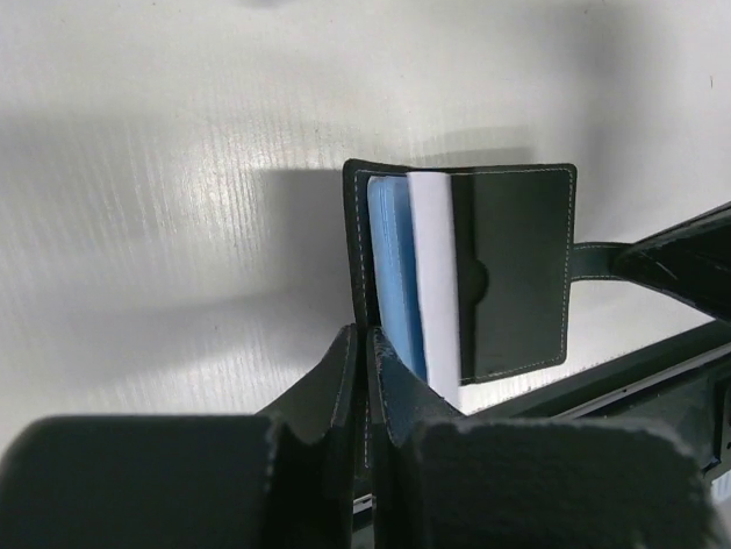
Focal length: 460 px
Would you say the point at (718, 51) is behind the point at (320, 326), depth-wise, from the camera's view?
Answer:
yes
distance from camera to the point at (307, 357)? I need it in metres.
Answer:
About 0.206 m from the camera.
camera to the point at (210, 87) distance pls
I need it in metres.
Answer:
That's 0.171 m.
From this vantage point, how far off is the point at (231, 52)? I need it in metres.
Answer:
Somewhere near 0.173 m.
